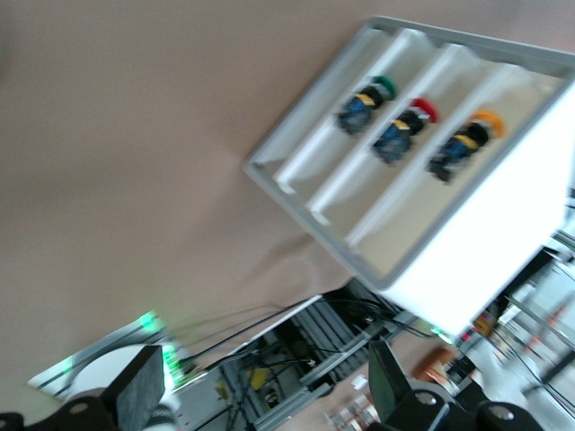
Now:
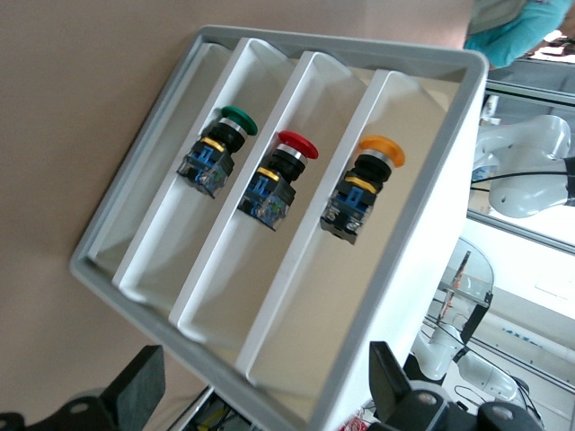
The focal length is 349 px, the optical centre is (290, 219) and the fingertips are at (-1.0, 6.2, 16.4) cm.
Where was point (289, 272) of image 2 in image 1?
[394, 190]
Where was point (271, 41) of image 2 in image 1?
[423, 33]
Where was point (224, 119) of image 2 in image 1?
[373, 84]
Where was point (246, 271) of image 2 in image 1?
[362, 193]
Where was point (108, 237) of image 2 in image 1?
[272, 152]
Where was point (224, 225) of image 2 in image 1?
[358, 154]
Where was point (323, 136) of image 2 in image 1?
[445, 109]
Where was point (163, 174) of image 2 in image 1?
[321, 114]
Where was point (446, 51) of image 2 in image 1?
[563, 54]
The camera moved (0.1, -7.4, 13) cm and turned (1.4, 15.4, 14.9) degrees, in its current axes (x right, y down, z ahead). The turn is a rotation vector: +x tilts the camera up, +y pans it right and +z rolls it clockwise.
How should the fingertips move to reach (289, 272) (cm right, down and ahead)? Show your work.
Same point in image 1: (394, 190)
Lens distortion: small
Corrected for the turn = (394, 190) rotated by (-1.4, -15.4, -14.9) degrees = (289, 187)
Shift in y = 187 - 272 = -85 px
Pixels from centre = 187 - 219 = -32 px
Depth = (focal length × move down - pixels from centre × move ahead) / shift = (349 × (-7.4) - (-32) × 13) / (-85) = (-2582.6 - (-416)) / (-85) = -2166.6 / (-85) = 25.5 cm
Right of the camera = (x - centre x) × depth / focal length = (289 - 290) × 25.5 / 349 = -0.1 cm
Down from the camera = (y - centre y) × depth / focal length = (272 - 219) × 25.5 / 349 = 3.9 cm
From the fingertips = (right, down, depth) - fingertips = (-0.1, 3.9, 25.5) - (-1.0, 6.2, 16.4) = (0.9, -2.3, 9.1) cm
If I closed now, would that point be between the fingertips? no
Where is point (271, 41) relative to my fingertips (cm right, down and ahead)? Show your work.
Same point in image 1: (423, 33)
Lens distortion: small
Corrected for the turn = (423, 33) rotated by (-1.4, -15.4, -14.9) degrees = (276, 37)
Shift in x = 276 - 271 = 5 px, too small to triangulate
Depth by eye ≈ 31.0 cm
Right of the camera = (x - centre x) × depth / focal length = (271 - 290) × 31.0 / 349 = -1.7 cm
Down from the camera = (y - centre y) × depth / focal length = (41 - 219) × 31.0 / 349 = -15.8 cm
From the fingertips = (right, down, depth) - fingertips = (-1.7, -15.8, 31.0) - (-1.0, 6.2, 16.4) = (-0.7, -22.0, 14.6) cm
If I closed now, would that point be between the fingertips? no
